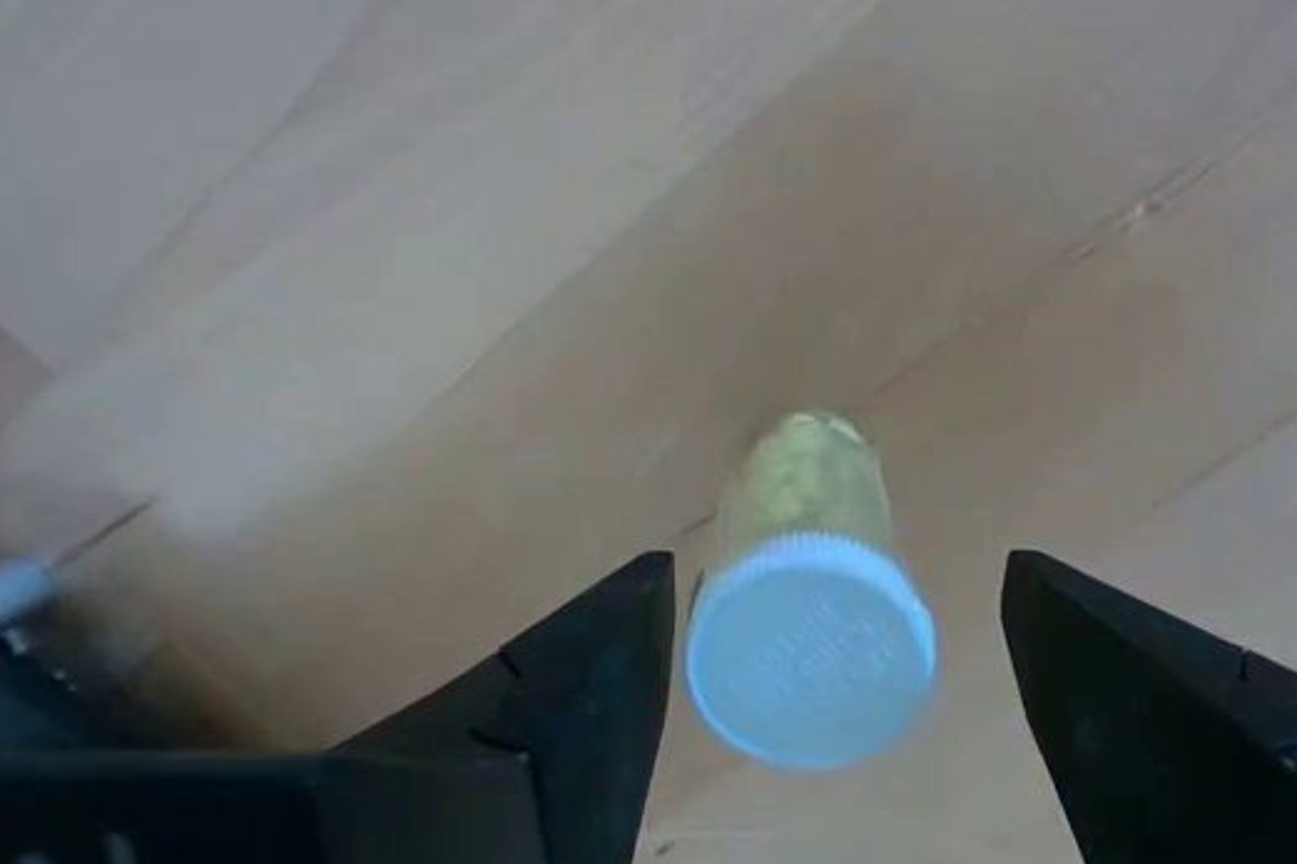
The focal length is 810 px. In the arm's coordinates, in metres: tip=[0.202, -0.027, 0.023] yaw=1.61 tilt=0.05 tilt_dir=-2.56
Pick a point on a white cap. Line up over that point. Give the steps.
White cap: pixel (812, 636)
Where the gripper would land: (836, 593)
Offset right in the picture ≈ -0.004 m
Offset up in the picture ≈ 0.006 m (measured in the arm's xy plane; from this camera angle, the point appears below the landing spot)
Picture right, in the arm's axes = (cos(yaw), sin(yaw)) = (cos(1.61), sin(1.61)) = (-0.039, 0.999)
Picture up, in the arm's axes = (-sin(yaw), cos(yaw)) = (-0.999, -0.039)
Move = offset right · picture right + offset up · picture up = -0.004 · (-0.039, 0.999) + 0.006 · (-0.999, -0.039) = (-0.006, -0.004) m
Target = tip + move = (0.202, -0.027) + (-0.006, -0.004) = (0.196, -0.031) m
Length of the move = √((-0.006)² + (-0.004)²) = 0.007 m
Already lined up (within 0.02 m)? 0.007 < 0.02, so yes
